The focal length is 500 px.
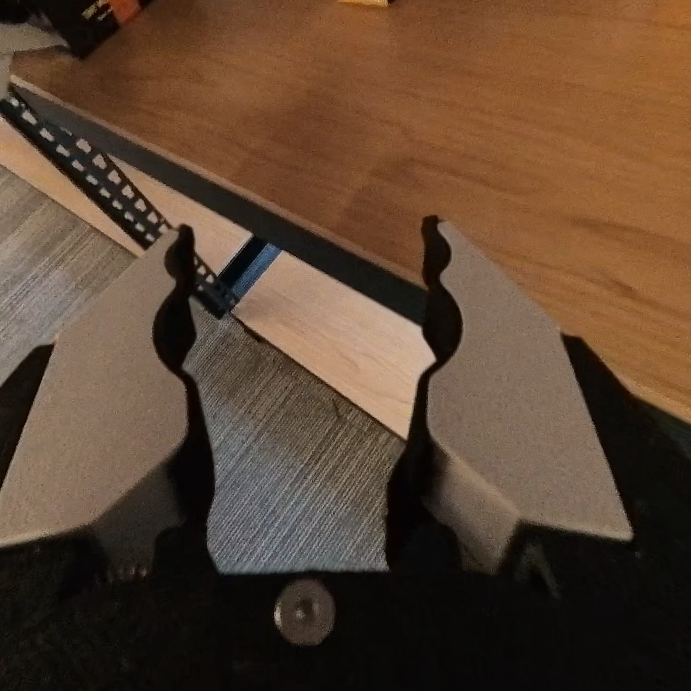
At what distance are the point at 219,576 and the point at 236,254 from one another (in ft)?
3.28

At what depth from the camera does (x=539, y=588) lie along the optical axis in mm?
64

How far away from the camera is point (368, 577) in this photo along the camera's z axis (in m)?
0.06

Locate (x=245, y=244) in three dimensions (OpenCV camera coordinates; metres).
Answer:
(-0.214, -0.219, 1.008)

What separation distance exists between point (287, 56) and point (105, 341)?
29.0 centimetres

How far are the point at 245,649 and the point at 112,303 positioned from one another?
0.227ft

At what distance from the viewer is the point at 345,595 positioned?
5.7 cm

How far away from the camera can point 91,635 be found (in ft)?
0.17

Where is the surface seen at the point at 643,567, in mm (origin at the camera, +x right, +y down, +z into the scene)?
(34, 24, 65)

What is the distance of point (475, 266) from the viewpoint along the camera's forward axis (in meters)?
0.11

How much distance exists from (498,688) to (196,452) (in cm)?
4.6

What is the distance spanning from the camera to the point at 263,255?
103.8 centimetres

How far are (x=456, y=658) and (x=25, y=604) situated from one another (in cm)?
4.6

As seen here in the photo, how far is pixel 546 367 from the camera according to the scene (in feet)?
0.29

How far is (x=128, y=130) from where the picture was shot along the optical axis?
315mm

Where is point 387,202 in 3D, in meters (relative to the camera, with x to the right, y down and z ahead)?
(0.020, -0.072, 0.236)

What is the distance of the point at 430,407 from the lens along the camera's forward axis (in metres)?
0.08
